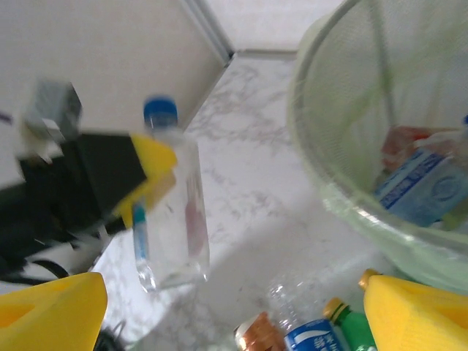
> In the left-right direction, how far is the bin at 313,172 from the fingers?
right: 5.1 centimetres
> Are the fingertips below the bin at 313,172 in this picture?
yes
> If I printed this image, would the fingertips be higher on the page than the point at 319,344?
yes
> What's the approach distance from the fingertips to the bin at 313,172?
roughly 10.6 centimetres
